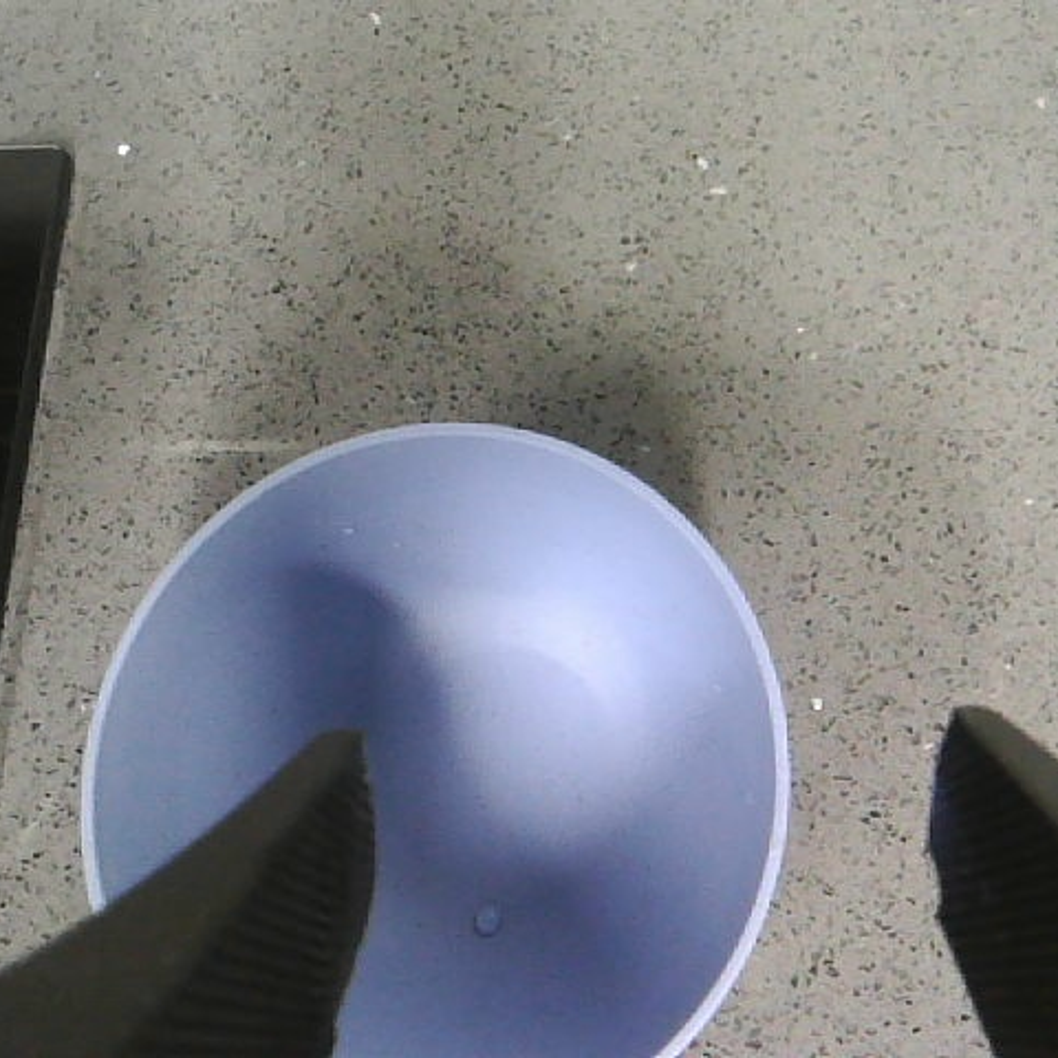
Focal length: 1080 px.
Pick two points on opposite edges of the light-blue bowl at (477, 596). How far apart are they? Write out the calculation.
Physical size: about 14.9 cm
Opposite edges: (89, 741), (785, 741)
Apparent size = 785 - 89 = 696 px
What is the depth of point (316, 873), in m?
0.095
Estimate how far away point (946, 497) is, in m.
0.308
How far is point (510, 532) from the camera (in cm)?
28.5
